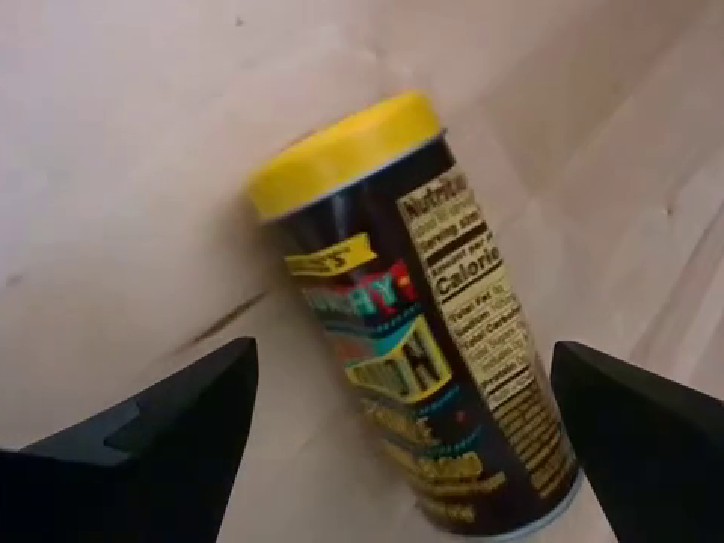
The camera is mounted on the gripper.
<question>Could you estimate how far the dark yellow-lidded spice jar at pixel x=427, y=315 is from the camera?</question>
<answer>111 millimeters</answer>
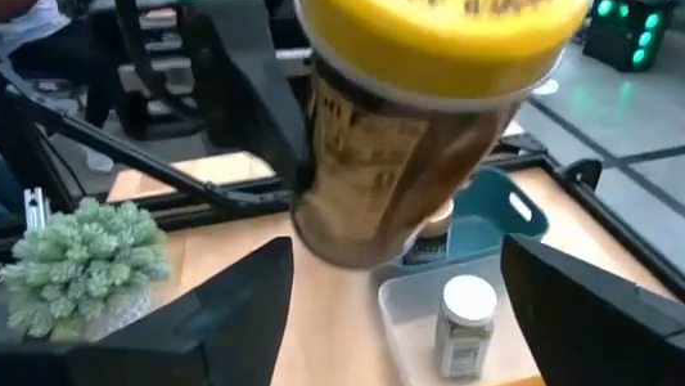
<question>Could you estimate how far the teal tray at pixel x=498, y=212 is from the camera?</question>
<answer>565 millimeters</answer>
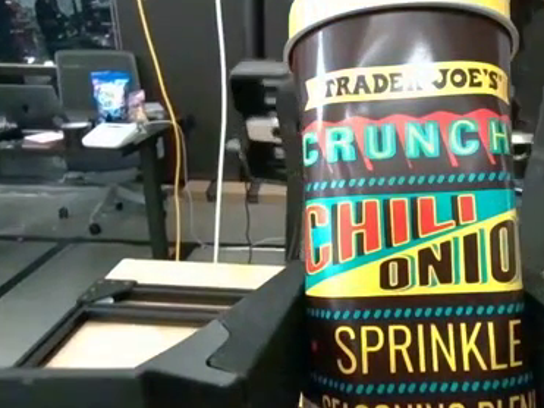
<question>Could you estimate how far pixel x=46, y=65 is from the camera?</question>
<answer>3170 millimeters</answer>
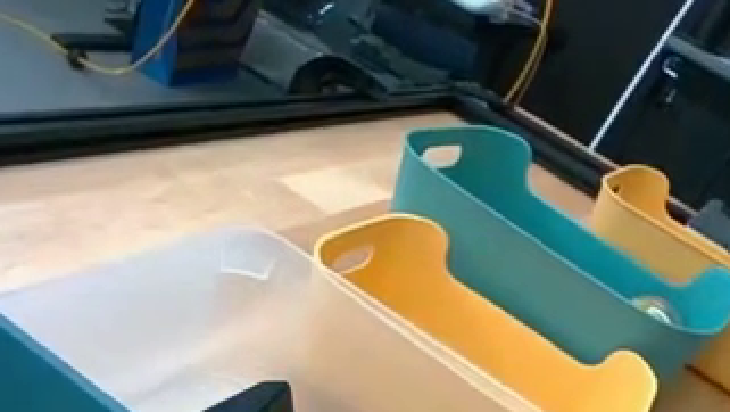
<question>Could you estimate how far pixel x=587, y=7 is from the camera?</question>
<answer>2423 millimeters</answer>
